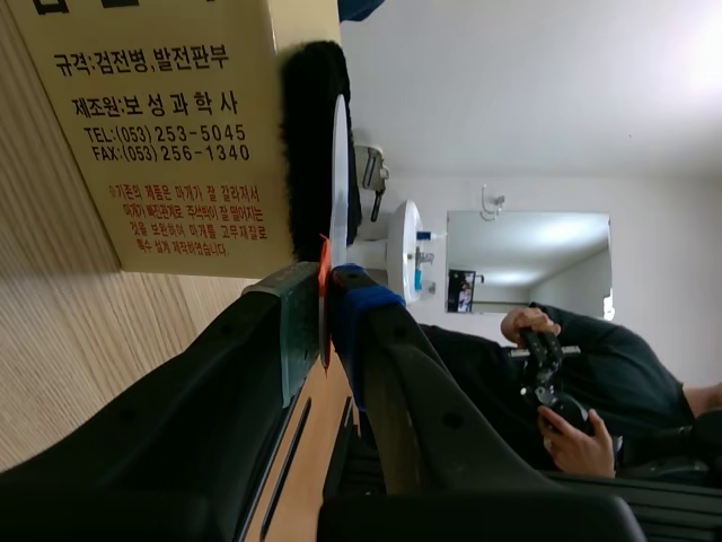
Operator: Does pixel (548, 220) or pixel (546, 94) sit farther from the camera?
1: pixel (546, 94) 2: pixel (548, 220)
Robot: 2: pixel (548, 220)
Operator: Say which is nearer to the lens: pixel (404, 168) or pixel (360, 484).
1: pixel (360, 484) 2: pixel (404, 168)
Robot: 1: pixel (360, 484)
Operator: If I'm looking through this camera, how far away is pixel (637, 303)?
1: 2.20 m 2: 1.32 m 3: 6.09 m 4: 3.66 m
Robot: 1: 2.20 m
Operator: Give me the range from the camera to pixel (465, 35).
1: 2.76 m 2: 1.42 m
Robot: 2: 1.42 m
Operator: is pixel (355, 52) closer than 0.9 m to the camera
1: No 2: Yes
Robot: 1: No
